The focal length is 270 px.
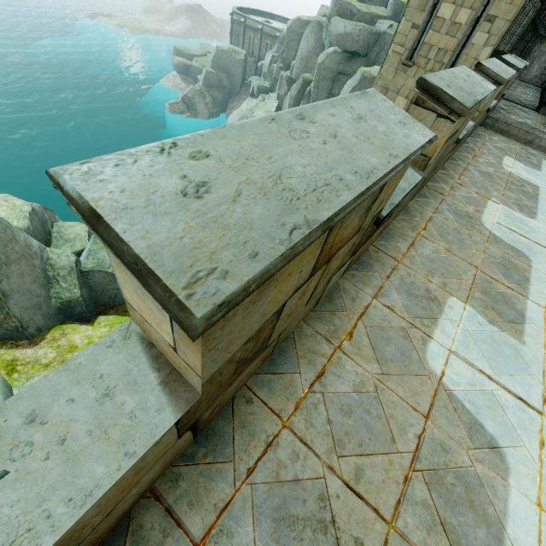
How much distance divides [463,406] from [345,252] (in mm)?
1944

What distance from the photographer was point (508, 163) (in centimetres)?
766

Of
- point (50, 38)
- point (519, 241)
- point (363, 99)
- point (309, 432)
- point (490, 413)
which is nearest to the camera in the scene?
point (363, 99)

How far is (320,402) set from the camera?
2416 mm

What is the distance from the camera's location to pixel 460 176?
641cm

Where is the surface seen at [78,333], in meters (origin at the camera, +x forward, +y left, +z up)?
(12.27, 8.73, -2.74)

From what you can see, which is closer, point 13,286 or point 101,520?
point 101,520

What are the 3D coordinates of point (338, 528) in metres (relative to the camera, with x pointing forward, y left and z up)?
(1.88, -0.45, -1.75)

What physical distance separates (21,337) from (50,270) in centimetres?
326

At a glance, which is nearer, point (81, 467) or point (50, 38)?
point (81, 467)

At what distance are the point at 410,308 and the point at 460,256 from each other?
1.67 m

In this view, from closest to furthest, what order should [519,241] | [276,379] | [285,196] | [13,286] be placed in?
[285,196] → [276,379] → [519,241] → [13,286]

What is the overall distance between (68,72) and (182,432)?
264ft

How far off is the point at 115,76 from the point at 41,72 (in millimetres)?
13378

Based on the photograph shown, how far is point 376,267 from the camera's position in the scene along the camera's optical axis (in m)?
3.75

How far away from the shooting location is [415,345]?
3.02 m

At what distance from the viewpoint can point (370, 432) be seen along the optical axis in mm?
2332

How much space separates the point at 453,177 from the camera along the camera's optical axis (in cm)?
630

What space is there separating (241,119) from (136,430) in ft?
140

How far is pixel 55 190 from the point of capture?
42.9 metres

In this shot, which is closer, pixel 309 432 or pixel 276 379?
pixel 309 432

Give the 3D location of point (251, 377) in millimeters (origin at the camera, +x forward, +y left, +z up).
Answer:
(2420, 193, -926)

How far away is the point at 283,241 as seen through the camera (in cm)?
96
